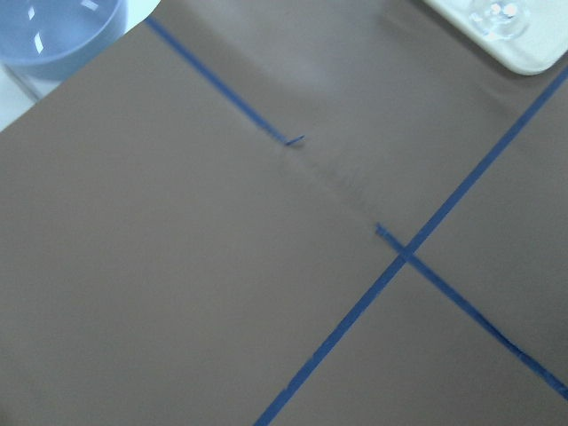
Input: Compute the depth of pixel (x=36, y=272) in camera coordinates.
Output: Roughly 40cm.
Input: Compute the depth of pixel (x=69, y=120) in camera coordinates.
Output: Roughly 44cm.
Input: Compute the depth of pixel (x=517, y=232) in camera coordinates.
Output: Roughly 41cm.
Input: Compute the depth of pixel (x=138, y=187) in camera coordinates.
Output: Roughly 42cm.
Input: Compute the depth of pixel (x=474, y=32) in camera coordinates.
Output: Roughly 47cm.
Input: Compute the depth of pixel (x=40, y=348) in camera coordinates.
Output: Roughly 38cm.
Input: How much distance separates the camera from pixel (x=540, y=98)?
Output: Somewhere near 45cm.
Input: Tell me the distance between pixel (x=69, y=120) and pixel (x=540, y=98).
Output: Best guess: 51cm.
